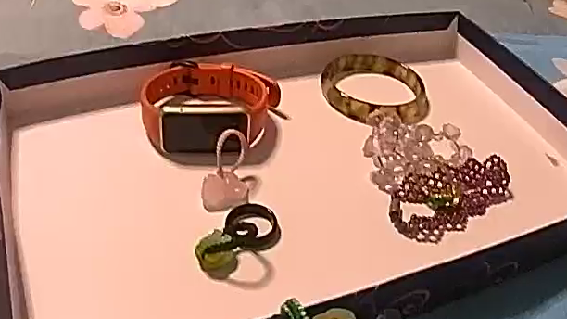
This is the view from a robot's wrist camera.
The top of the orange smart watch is 2.4 cm above the bed.
